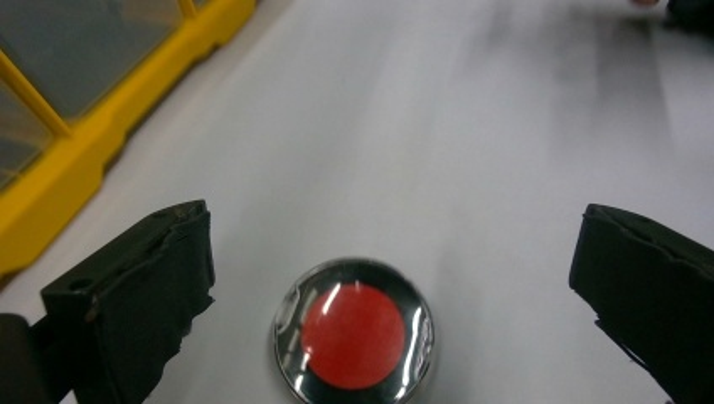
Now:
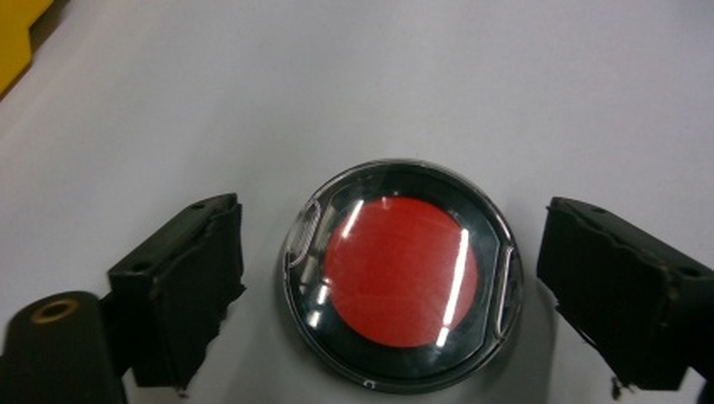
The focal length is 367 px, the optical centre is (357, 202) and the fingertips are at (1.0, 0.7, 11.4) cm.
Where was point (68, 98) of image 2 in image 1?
[124, 212]
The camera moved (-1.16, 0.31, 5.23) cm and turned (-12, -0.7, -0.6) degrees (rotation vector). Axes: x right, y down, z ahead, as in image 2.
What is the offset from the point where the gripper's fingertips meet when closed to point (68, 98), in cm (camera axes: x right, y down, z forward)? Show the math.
Same point in image 1: (124, 212)
Lens distortion: small
With the camera's turn undone = (124, 212) rotated by (12, 0.7, 0.6) degrees = (127, 132)
Parallax in x = 127 - 68 = 59 px
Pixels from centre = 127 - 357 = -230 px
Depth = (focal length * move right - pixels from centre * move ahead) / parallax = (367 * (-1.16) - (-230) * 5.23) / 59 = (-425.72 - (-1202.9)) / 59 = 777.18 / 59 = 13.2 cm
Right of the camera = (x - centre x) * depth / focal length = (68 - 357) * 13.2 / 367 = -10.4 cm
Down from the camera = (y - centre y) * depth / focal length = (98 - 202) * 13.2 / 367 = -3.7 cm
From the fingertips = (right, down, depth) - fingertips = (-10.4, -3.7, 13.2) - (1.0, 0.7, 11.4) = (-11.4, -4.4, 1.8) cm
Between the fingers? no
